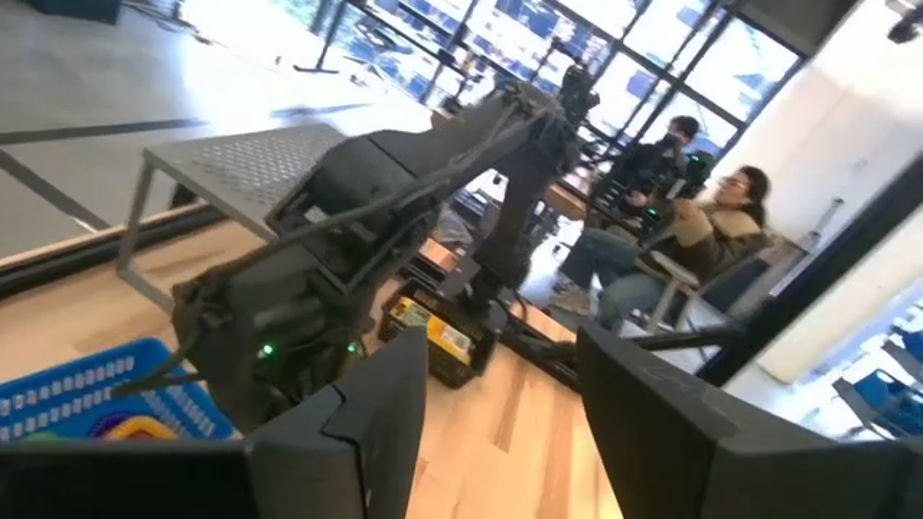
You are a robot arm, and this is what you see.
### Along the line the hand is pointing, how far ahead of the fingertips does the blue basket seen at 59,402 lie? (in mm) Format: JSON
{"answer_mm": 187}

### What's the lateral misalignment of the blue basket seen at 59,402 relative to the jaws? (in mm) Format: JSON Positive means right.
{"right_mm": -308}

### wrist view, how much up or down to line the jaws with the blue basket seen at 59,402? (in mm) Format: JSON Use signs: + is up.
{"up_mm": -157}

